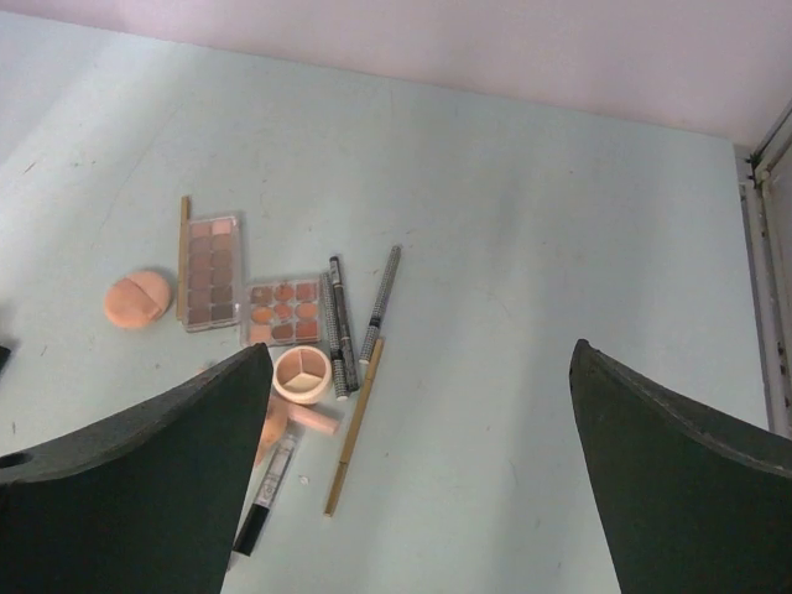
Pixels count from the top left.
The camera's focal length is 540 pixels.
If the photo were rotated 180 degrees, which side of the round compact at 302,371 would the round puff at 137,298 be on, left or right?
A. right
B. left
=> A
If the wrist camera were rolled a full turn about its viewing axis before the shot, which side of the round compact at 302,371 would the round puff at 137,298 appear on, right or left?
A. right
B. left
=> B
